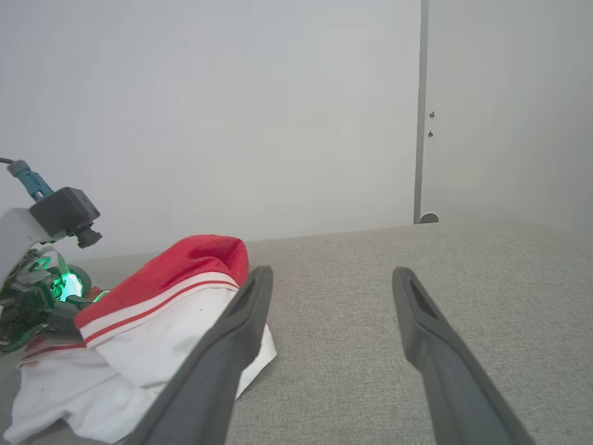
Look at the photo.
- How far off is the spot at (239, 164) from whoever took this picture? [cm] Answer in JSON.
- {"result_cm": 61.0}
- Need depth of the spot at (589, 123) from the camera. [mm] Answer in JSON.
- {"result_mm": 561}
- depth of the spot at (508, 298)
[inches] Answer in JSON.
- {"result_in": 10.8}
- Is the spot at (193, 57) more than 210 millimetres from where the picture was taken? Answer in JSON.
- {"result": true}
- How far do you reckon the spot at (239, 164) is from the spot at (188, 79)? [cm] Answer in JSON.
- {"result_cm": 16.8}
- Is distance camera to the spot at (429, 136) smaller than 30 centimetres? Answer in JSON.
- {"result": false}
